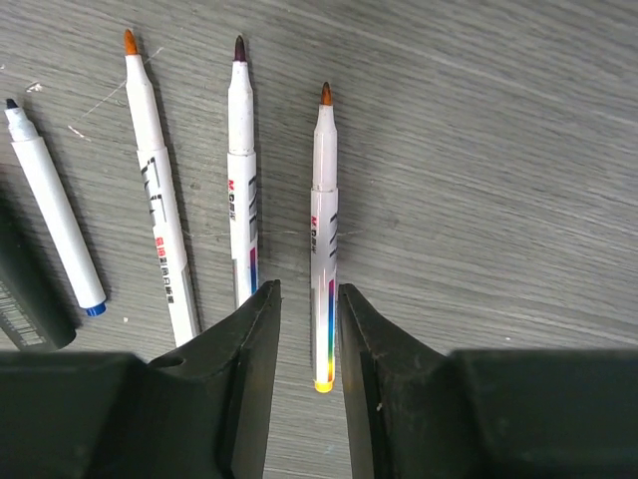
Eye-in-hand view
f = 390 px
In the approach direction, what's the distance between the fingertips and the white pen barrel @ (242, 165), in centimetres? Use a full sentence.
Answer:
The remaining forward travel before the fingers are even with the white pen barrel @ (242, 165) is 2.5 cm.
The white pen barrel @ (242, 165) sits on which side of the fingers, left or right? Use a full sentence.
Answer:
Measured against the claw, the white pen barrel @ (242, 165) lies left.
